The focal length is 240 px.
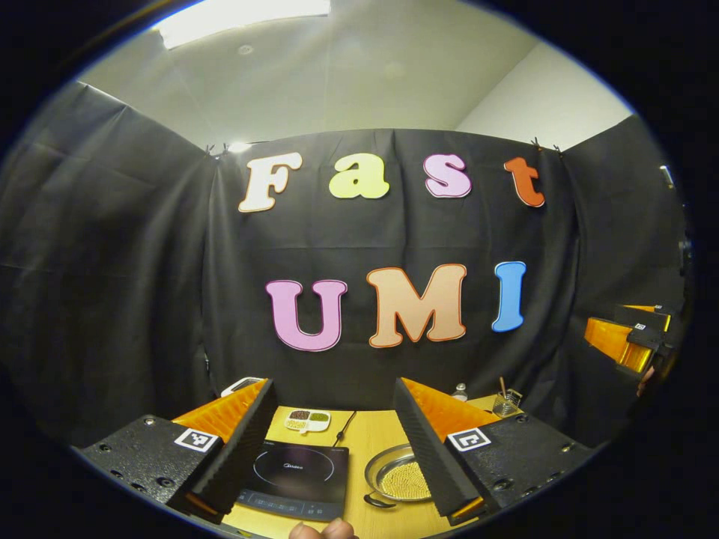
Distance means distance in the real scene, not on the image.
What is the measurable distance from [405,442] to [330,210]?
91.8 centimetres

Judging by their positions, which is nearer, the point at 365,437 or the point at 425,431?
the point at 425,431

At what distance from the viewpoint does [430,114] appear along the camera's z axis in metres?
1.410

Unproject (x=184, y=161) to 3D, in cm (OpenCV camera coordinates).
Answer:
(-74.3, -54.9, 73.3)

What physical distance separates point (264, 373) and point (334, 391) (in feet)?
0.930

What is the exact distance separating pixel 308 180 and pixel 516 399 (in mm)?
1229

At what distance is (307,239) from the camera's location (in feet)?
2.692

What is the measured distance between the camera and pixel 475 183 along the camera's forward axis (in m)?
0.790

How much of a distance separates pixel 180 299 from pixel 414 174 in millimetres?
1036

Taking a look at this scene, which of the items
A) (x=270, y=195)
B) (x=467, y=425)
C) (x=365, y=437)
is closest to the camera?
(x=467, y=425)

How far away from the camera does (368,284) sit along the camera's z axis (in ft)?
2.575

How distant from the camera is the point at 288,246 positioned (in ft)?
2.704

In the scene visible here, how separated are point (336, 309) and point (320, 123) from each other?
1.668 metres

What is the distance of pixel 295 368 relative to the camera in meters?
0.785

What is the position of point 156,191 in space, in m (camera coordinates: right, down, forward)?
(-0.743, -0.344, 0.608)

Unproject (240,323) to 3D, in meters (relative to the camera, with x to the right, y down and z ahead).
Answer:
(-0.453, 0.236, 0.811)

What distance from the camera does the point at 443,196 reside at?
2.614 feet

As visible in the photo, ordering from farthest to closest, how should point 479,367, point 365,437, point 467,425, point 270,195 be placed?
1. point 270,195
2. point 479,367
3. point 365,437
4. point 467,425

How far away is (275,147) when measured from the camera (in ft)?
2.919

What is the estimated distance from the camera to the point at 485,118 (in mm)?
1061

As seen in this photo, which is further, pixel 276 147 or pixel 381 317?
pixel 276 147

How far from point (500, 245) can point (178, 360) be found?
50.96 inches
